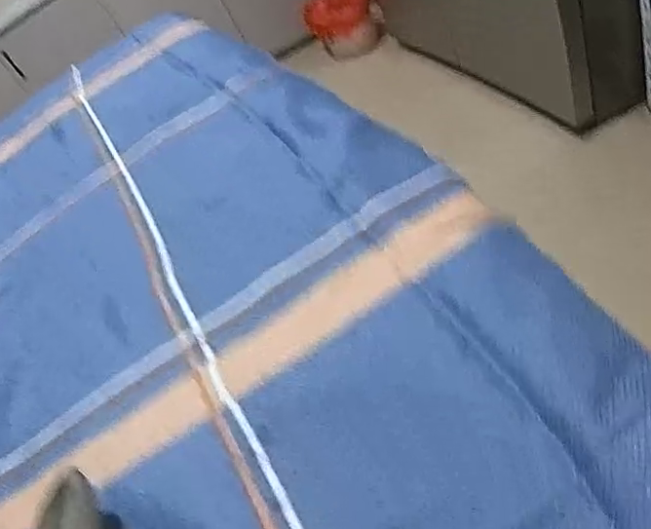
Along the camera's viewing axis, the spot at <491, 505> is 17 cm out.
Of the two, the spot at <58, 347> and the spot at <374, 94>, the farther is the spot at <374, 94>.
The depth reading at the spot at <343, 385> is 22 cm.
